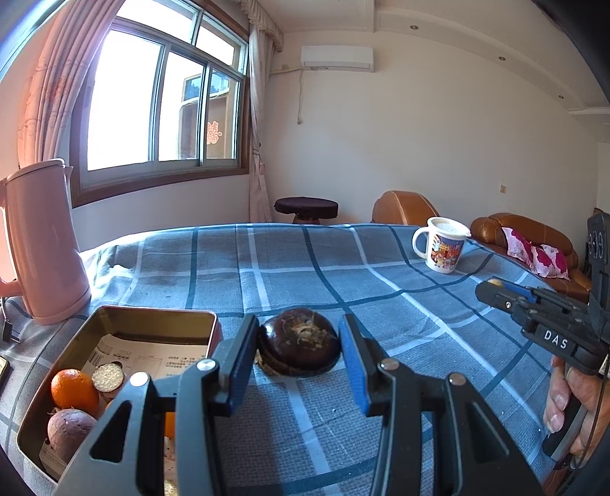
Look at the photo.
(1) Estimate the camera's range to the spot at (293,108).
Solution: 221cm from the camera.
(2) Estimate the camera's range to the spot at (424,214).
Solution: 126cm from the camera.
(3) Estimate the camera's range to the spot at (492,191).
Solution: 197cm from the camera.
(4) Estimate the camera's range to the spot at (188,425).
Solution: 5cm from the camera.
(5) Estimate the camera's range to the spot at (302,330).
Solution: 11cm from the camera.
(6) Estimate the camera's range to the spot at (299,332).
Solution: 11cm from the camera.
